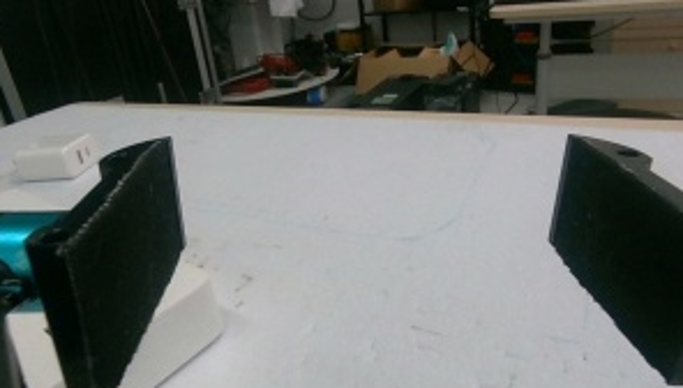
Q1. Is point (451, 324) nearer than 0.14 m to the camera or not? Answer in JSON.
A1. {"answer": false}

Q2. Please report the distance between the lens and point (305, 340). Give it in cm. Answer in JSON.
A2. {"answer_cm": 21.4}

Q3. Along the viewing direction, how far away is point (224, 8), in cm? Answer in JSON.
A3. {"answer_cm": 304.5}

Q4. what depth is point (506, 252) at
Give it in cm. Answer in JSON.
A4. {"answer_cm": 25.7}

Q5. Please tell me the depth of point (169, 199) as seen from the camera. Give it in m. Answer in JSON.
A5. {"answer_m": 0.104}

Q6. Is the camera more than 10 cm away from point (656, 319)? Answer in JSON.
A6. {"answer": false}

